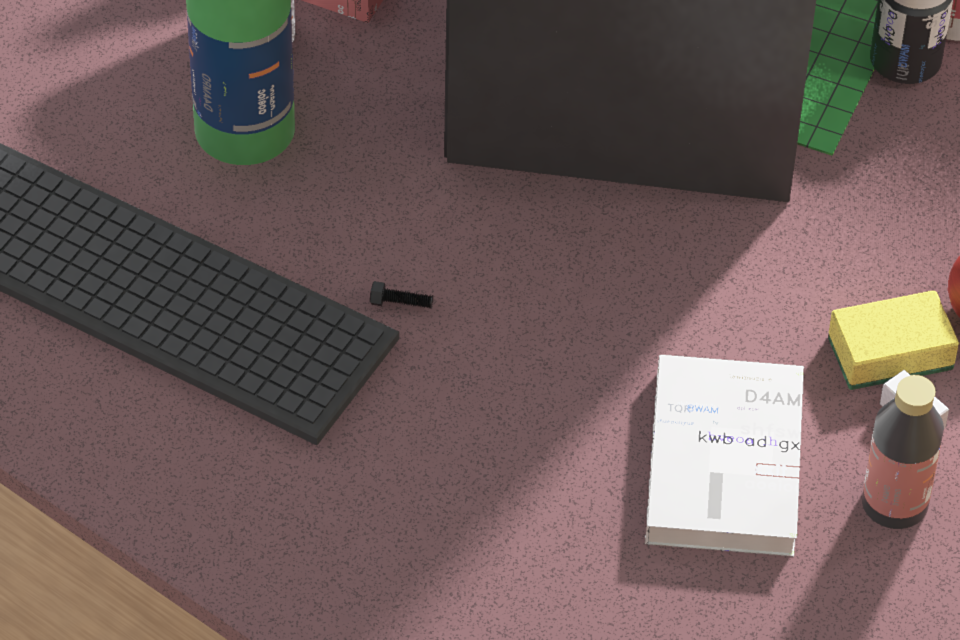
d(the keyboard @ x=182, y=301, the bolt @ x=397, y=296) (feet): 0.6
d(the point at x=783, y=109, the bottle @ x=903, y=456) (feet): 1.2
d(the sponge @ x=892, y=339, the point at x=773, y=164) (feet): 0.7
